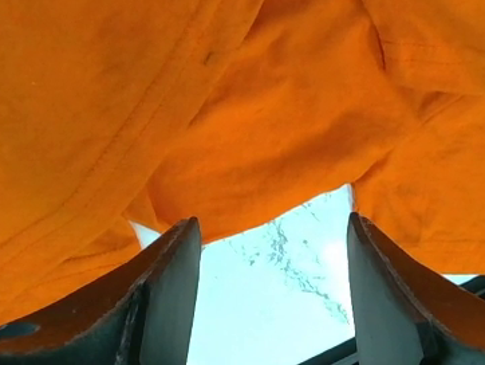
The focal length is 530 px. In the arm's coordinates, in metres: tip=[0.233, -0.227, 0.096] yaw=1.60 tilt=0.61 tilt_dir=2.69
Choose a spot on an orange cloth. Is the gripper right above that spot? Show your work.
Orange cloth: pixel (98, 35)
Where the gripper would land: (213, 146)
Gap right in the image ≈ -0.041 m
Gap up in the image ≈ 0.050 m
Image right, in the arm's axes = (cos(yaw), sin(yaw)) = (cos(1.60), sin(1.60)) = (-0.029, 1.000)
Image up, in the arm's axes = (-sin(yaw), cos(yaw)) = (-1.000, -0.029)
Move = gap right · image right + gap up · image up = -0.041 · (-0.029, 1.000) + 0.050 · (-1.000, -0.029) = (-0.049, -0.042) m
Goal = tip + move = (0.233, -0.227) + (-0.049, -0.042) = (0.184, -0.269) m
Distance to move = √((-0.049)² + (-0.042)²) = 0.065 m
Lined up (within 0.02 m)? 0.065 ≥ 0.02, so no
